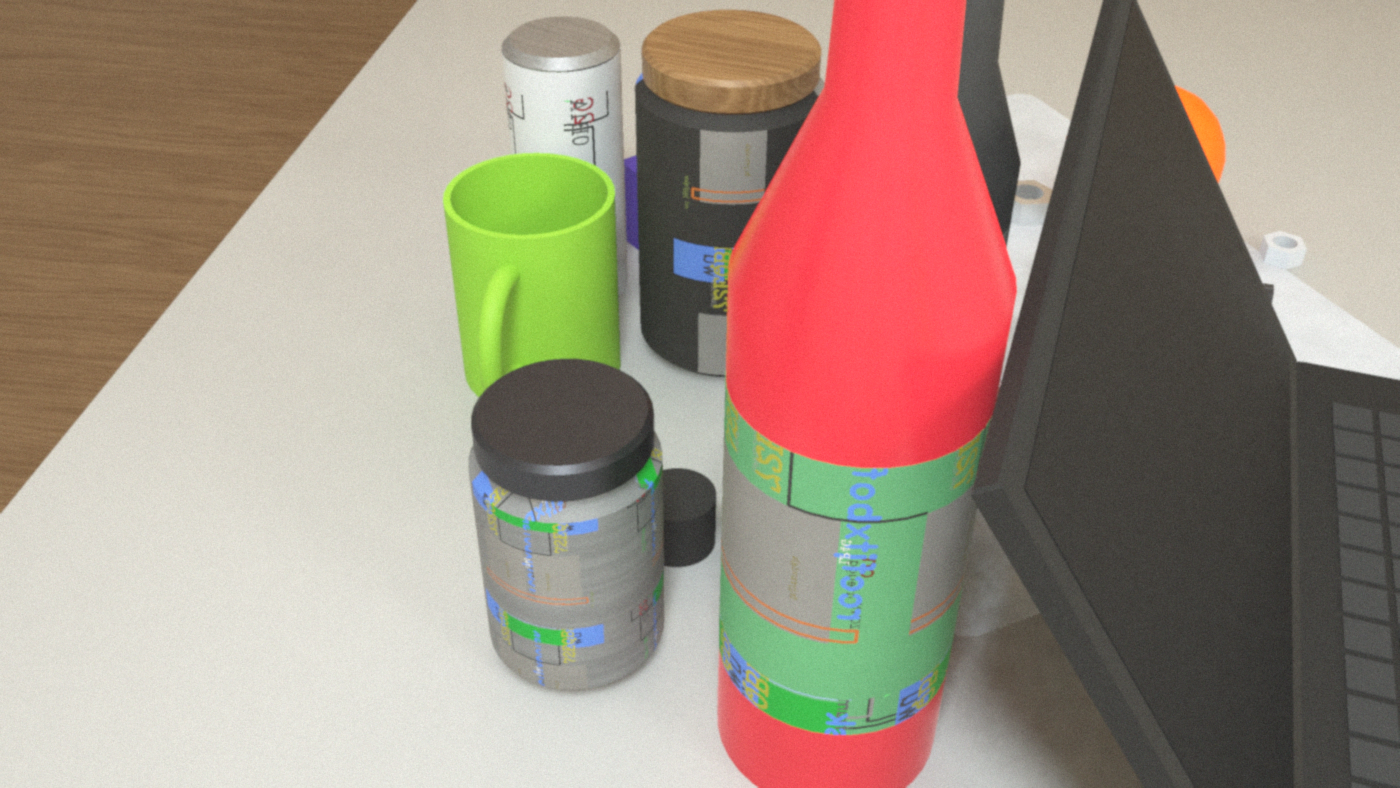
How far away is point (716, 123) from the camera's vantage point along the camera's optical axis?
21.34 inches

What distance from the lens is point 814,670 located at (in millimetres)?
402

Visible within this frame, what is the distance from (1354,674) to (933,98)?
0.291 m

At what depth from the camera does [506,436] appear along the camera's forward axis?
16.78 inches

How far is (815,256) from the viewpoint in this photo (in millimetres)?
327

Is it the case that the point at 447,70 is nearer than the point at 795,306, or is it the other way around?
the point at 795,306

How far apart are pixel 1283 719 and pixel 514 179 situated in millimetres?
379

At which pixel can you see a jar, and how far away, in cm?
(569,521), 42.5 cm

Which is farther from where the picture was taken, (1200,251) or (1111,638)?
(1200,251)

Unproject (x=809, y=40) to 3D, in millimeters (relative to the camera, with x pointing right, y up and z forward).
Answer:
(46, 148, 564)

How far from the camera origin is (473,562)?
0.531 meters

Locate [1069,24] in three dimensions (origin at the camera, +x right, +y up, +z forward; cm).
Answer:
(26.0, 26.0, 94.9)

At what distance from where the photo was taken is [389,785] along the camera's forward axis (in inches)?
17.70

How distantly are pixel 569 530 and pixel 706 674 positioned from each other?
0.312 feet

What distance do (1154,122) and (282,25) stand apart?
264.9 cm

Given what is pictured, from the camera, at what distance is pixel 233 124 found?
249.5 cm

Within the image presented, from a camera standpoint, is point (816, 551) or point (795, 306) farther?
point (816, 551)

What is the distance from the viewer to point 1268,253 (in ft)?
2.303
